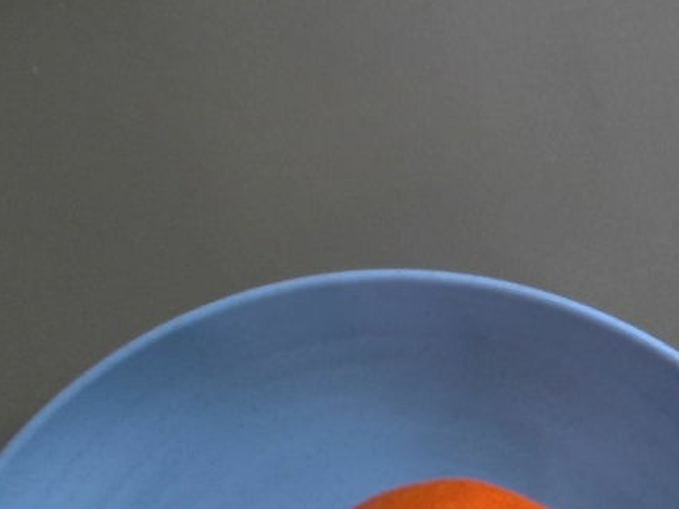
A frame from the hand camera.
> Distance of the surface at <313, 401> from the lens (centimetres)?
about 17.6 centimeters
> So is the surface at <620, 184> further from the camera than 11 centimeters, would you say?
yep
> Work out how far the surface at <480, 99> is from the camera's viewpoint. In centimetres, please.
about 19.4 centimeters
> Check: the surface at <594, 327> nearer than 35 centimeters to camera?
yep
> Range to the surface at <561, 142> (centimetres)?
about 19.1 centimeters
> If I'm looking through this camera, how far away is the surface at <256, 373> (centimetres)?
about 17.3 centimeters
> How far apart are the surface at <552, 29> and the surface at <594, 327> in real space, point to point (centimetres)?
about 8.3 centimeters
